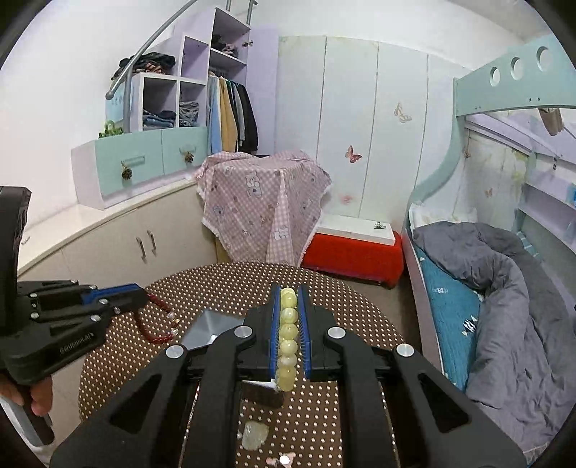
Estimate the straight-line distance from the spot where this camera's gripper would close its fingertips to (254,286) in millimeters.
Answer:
348

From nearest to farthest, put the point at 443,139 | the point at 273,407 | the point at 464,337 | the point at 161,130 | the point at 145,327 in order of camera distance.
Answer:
the point at 273,407
the point at 145,327
the point at 464,337
the point at 161,130
the point at 443,139

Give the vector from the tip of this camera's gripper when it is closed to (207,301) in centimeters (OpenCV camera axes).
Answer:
(-16.0, 9.6, 27.9)

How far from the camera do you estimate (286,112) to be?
1.531 metres

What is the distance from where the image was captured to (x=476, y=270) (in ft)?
2.624

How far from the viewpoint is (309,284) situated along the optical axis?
471mm

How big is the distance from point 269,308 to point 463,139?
1.851 meters

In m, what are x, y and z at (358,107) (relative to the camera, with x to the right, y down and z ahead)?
(0.517, -0.920, 1.366)

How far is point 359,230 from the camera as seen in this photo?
151.1 cm

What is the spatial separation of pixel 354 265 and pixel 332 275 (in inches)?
8.12

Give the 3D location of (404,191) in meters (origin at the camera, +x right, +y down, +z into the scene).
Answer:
(0.889, -0.329, 1.510)

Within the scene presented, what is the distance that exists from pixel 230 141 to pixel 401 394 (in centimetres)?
145.4

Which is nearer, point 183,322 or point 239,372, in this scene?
point 239,372

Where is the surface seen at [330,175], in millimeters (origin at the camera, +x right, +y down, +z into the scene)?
(332, -458, 1649)

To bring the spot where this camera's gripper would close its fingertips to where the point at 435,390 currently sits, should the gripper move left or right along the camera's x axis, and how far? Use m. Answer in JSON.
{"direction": "right", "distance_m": 0.045}

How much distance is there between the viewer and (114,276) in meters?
0.672

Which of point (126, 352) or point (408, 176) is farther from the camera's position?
point (408, 176)

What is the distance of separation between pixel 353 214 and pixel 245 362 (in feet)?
5.742

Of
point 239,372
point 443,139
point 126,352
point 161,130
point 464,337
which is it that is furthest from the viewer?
point 443,139

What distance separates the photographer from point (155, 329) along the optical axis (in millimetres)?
323

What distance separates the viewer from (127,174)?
0.729 m

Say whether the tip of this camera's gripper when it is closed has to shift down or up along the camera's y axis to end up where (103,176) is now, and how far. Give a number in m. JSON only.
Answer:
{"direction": "up", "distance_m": 0.270}

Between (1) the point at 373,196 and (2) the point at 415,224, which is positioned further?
(1) the point at 373,196

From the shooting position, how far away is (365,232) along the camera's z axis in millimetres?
1472

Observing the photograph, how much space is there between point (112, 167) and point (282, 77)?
137.0cm

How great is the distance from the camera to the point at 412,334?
1085 millimetres

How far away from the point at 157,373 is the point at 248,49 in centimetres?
195.6
